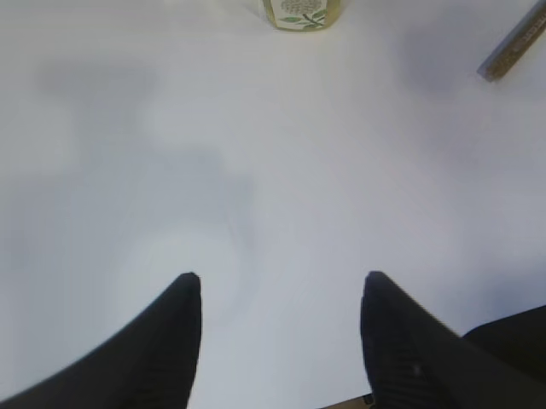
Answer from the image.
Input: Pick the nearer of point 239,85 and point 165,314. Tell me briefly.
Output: Point 165,314.
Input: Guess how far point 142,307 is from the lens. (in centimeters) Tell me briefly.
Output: Maybe 35.3 cm.
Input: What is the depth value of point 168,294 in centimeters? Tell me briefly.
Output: 10.2 cm, roughly.
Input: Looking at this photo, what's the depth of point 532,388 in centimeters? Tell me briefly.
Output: The camera is 6.6 cm from point 532,388.
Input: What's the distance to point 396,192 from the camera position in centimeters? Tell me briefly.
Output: That's 33.7 cm.
